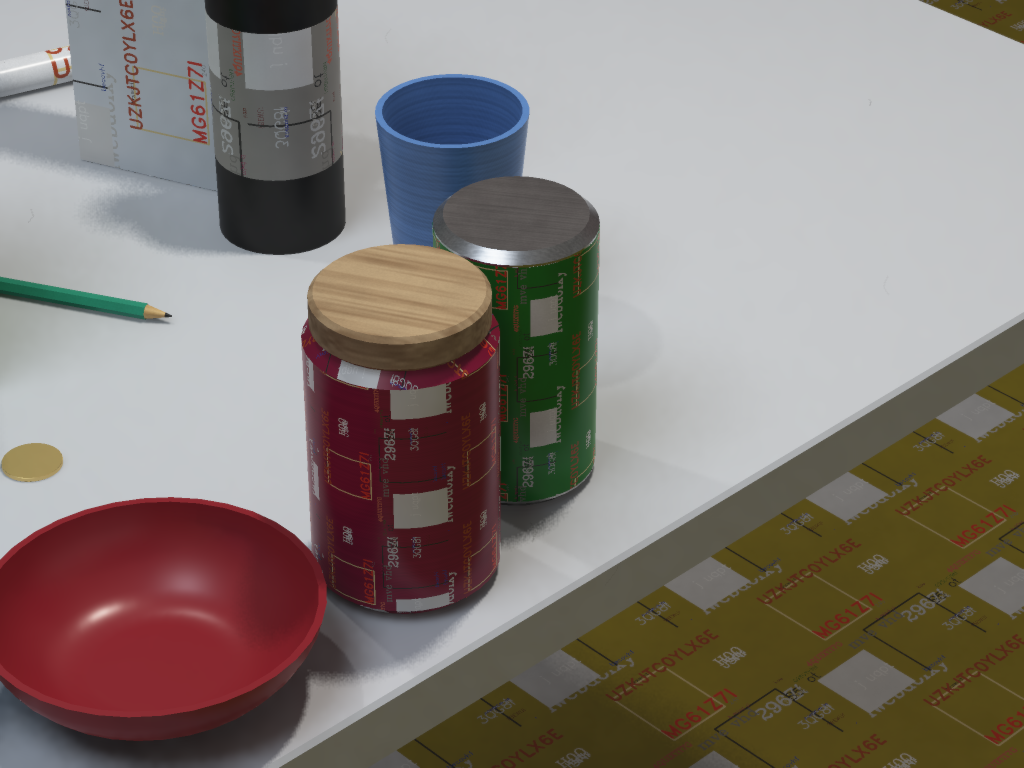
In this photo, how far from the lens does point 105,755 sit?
1024 mm

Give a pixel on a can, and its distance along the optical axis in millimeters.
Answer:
[536,323], 1097 millimeters

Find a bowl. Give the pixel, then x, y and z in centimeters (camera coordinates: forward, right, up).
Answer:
(156, 616), at (108.5, -13.7, -9.0)

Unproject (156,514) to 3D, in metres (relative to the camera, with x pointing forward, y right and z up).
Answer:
(1.094, -0.138, -0.051)

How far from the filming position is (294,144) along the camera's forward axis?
128.2 centimetres

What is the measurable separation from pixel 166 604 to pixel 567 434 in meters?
0.175

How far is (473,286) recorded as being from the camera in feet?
3.437

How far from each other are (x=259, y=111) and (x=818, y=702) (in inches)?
48.70

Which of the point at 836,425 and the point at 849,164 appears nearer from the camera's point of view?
the point at 836,425

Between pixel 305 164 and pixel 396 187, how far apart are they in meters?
0.093

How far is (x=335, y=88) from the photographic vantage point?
4.221 ft

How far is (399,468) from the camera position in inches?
41.18

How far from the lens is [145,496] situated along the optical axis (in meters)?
1.156

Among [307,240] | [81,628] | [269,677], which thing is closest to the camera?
[269,677]

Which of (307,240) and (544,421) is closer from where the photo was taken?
(544,421)

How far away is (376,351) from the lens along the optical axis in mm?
1021

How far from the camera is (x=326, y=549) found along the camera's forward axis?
1.086m

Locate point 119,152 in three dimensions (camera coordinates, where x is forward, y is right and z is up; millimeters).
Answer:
(1374, -192, 113)

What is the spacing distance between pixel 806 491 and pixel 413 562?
21.0cm
